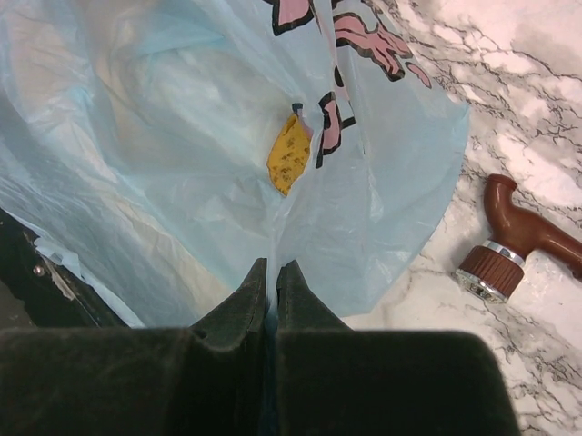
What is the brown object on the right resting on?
It's resting on the white marbled surface.
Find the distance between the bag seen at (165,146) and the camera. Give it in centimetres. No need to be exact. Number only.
34
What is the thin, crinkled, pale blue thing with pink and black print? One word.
Bag
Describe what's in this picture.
A black gripper is holding a pale blue plastic bag with pink and black print over a white marbled surface, with a brown handled object off to the right.
